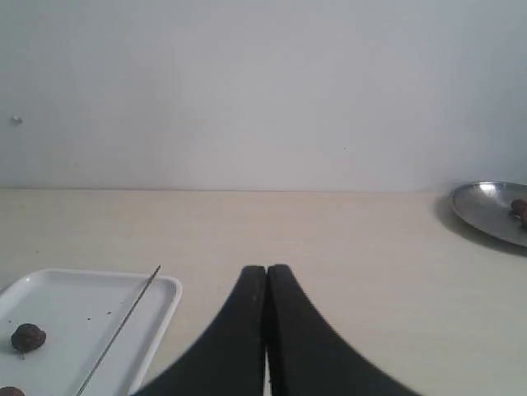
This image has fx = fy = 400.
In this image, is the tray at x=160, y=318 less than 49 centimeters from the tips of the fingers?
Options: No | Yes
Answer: Yes
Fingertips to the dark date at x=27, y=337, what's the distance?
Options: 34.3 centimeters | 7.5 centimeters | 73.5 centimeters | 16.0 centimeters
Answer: 34.3 centimeters
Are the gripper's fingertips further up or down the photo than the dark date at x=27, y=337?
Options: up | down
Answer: up
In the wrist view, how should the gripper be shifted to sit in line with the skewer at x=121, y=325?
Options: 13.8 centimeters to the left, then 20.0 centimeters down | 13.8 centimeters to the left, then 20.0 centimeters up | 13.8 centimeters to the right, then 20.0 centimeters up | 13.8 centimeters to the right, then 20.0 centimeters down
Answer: 13.8 centimeters to the left, then 20.0 centimeters down
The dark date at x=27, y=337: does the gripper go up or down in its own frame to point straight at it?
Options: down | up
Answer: down
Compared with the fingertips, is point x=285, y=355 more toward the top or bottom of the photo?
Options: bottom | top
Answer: bottom
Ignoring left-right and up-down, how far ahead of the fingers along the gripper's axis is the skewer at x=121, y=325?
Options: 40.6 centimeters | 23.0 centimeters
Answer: 23.0 centimeters
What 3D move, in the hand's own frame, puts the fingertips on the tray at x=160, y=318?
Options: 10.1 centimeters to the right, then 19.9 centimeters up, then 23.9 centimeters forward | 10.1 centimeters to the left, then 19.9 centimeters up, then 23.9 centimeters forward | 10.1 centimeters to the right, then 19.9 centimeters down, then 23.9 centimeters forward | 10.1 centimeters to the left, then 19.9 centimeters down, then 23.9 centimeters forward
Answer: 10.1 centimeters to the left, then 19.9 centimeters down, then 23.9 centimeters forward
